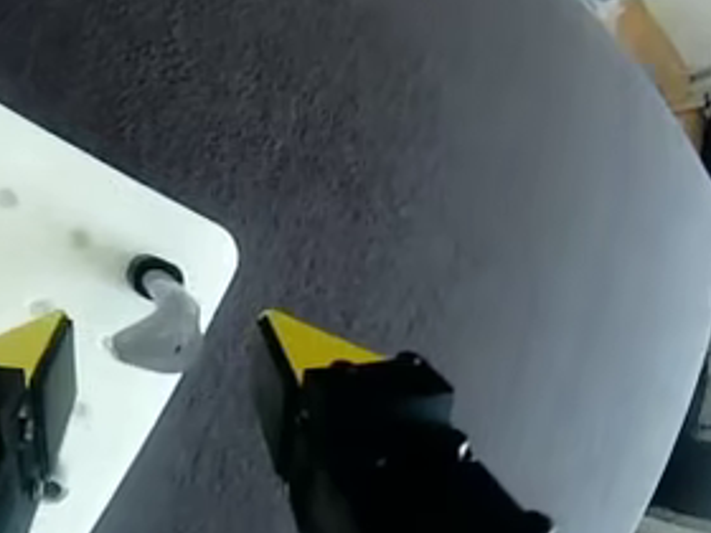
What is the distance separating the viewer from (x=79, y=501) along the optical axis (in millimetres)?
122

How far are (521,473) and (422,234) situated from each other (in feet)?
0.415

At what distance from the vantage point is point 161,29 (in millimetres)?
126

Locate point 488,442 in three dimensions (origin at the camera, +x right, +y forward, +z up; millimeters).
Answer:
(57, 205, -72)

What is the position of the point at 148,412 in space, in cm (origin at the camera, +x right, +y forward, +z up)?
(-5.0, 13.0, -4.0)

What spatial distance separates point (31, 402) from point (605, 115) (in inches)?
10.10

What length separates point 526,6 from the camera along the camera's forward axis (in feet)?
0.676

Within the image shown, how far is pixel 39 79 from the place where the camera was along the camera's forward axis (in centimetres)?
11.1

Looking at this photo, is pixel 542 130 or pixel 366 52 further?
pixel 542 130

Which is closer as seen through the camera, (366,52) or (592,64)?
(366,52)

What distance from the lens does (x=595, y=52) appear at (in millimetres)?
236

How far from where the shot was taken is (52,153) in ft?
0.363

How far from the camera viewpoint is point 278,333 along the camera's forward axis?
0.340 ft

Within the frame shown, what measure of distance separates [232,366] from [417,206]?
0.076 metres

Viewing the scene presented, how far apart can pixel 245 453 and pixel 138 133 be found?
0.316ft

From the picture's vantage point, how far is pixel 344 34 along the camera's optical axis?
0.157 meters

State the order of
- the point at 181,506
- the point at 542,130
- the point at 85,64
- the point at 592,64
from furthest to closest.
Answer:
the point at 592,64 → the point at 542,130 → the point at 181,506 → the point at 85,64

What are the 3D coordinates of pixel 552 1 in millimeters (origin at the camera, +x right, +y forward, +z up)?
(99, 217, 111)

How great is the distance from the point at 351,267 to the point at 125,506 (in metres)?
0.096

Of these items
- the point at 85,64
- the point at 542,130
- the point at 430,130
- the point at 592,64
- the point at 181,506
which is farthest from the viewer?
the point at 592,64

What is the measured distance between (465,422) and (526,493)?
7.0 cm

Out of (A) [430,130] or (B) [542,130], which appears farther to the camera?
(B) [542,130]

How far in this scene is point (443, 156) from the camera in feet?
0.590
